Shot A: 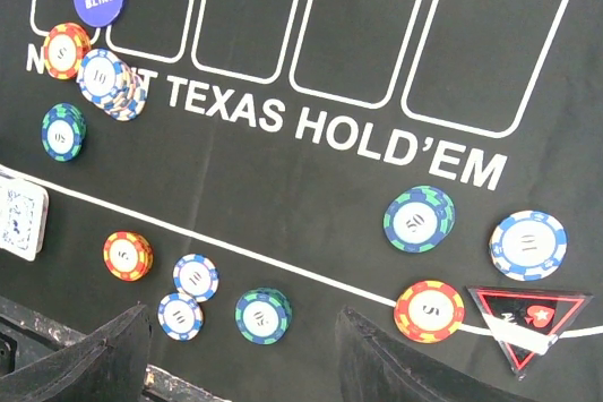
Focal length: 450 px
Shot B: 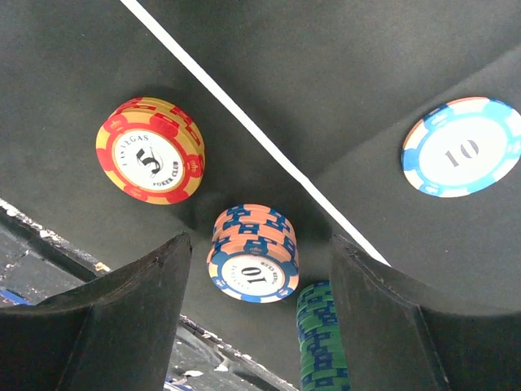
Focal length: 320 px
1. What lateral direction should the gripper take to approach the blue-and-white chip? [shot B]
Right.
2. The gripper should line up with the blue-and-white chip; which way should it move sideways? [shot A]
Right.
